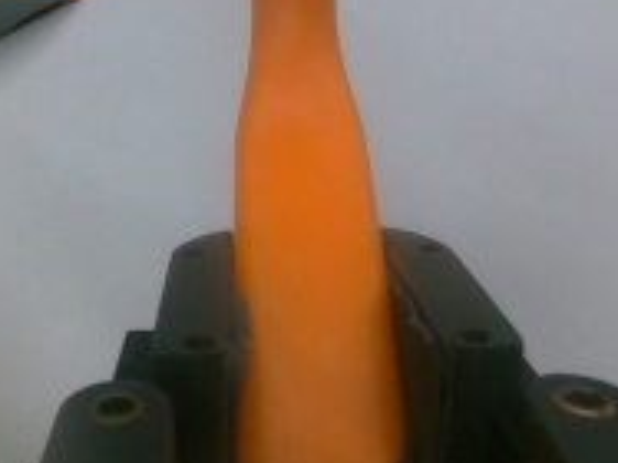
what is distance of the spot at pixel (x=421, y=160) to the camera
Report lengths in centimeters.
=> about 24.7 cm
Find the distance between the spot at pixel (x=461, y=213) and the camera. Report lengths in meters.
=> about 0.233 m
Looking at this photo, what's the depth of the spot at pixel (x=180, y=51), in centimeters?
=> about 27.7 cm
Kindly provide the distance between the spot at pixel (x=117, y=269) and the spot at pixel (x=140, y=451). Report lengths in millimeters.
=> about 155 mm
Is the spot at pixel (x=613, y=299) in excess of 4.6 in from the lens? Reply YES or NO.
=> YES
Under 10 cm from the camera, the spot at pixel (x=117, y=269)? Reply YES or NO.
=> NO
